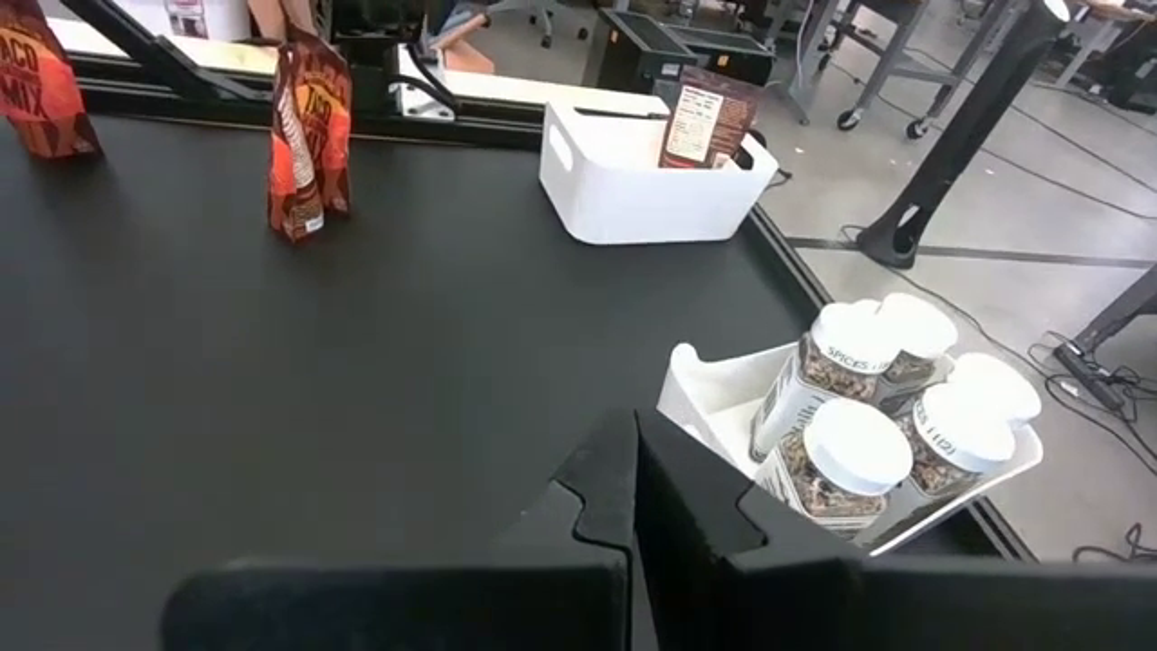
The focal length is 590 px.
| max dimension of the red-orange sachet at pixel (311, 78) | 0.14m |
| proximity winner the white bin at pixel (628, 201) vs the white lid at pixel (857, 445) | The white lid |
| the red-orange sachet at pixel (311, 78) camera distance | 0.40m |
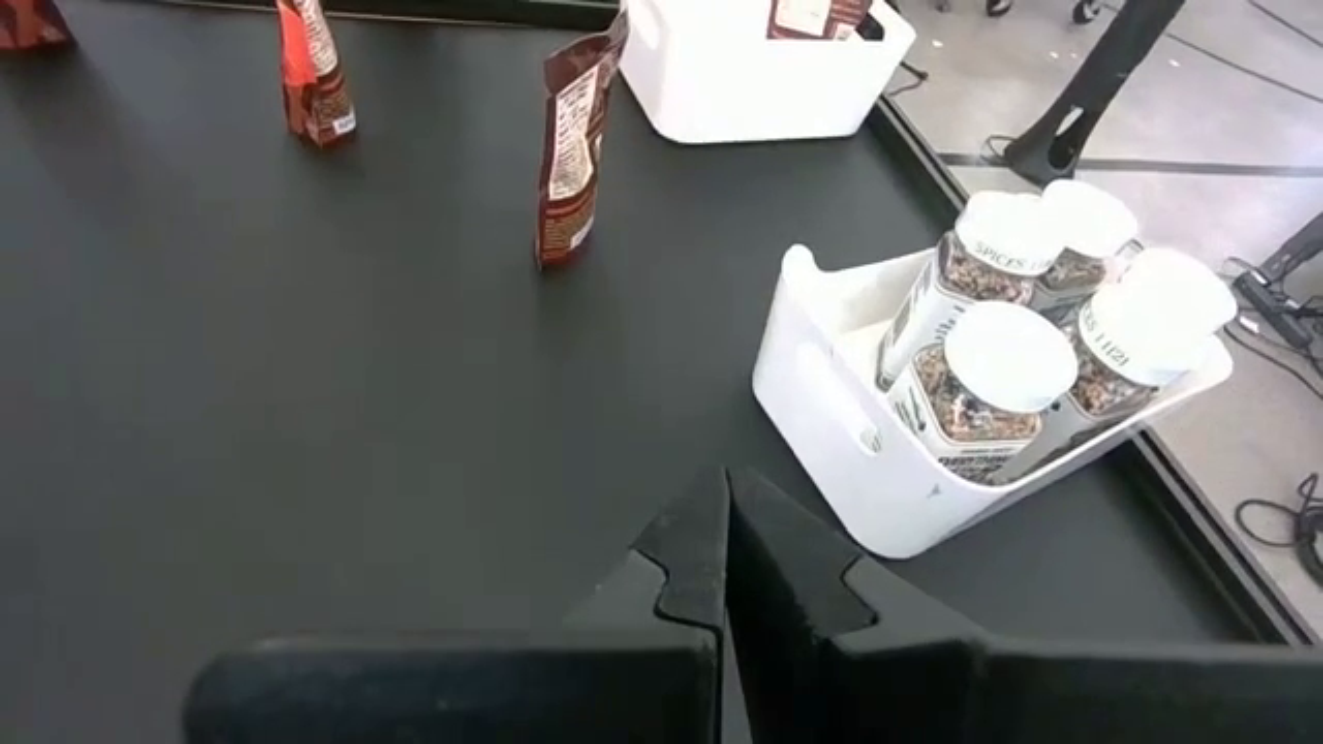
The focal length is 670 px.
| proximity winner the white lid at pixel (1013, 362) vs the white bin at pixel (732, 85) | The white lid |
